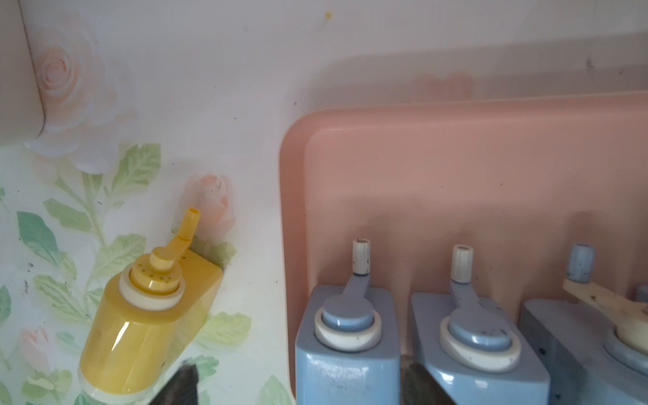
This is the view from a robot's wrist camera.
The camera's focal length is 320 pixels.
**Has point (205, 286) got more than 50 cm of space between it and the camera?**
No

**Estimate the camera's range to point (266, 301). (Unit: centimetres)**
Roughly 24.6 cm

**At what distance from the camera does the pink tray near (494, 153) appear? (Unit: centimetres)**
Roughly 20.6 cm

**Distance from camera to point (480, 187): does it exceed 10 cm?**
Yes

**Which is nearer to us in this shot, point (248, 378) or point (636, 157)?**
Point (636, 157)

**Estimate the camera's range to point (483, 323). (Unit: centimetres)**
Roughly 16.6 cm

